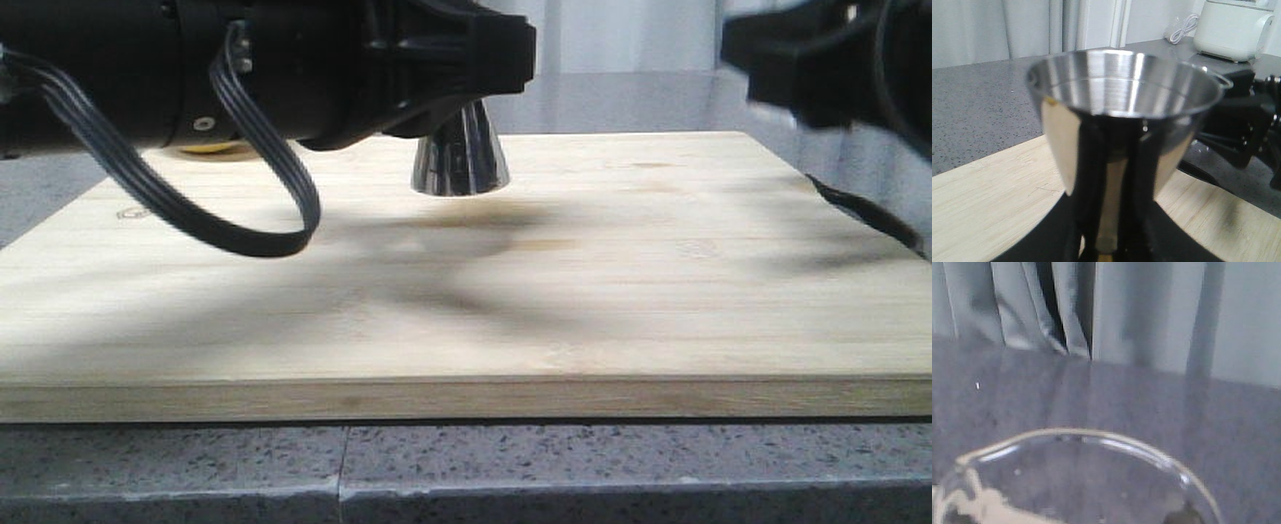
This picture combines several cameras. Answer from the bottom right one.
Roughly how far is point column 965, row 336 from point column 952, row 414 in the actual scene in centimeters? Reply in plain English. ~23.0 cm
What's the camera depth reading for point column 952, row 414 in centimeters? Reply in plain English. It's roughly 42.3 cm from the lens.
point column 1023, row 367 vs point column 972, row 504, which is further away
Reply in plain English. Point column 1023, row 367 is farther.
